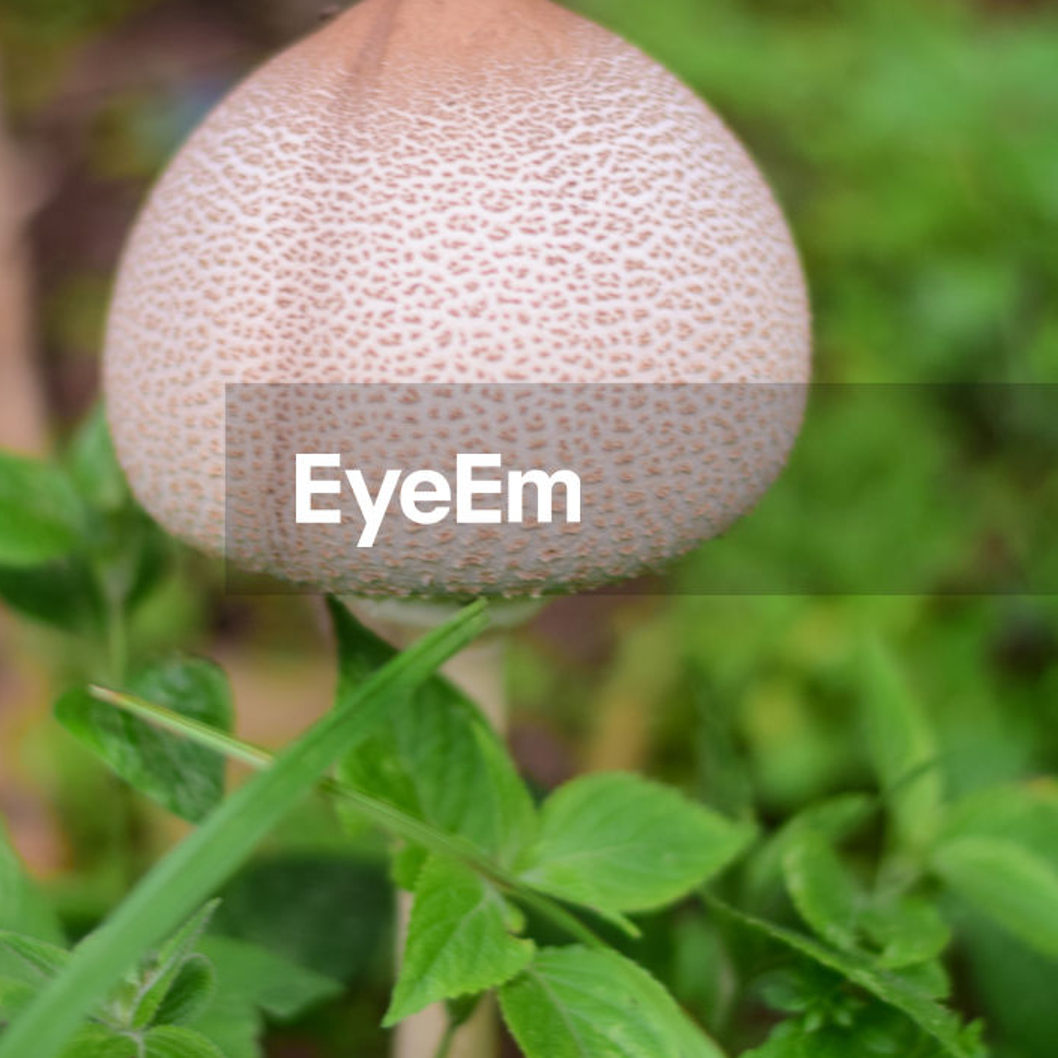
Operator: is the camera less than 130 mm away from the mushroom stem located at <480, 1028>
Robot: Nope
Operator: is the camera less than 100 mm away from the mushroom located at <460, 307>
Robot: Nope
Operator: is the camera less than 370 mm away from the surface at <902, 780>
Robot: Yep
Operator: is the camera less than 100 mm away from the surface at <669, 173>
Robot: Nope
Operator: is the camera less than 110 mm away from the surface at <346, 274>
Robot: Nope
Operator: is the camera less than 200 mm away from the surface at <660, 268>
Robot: Nope
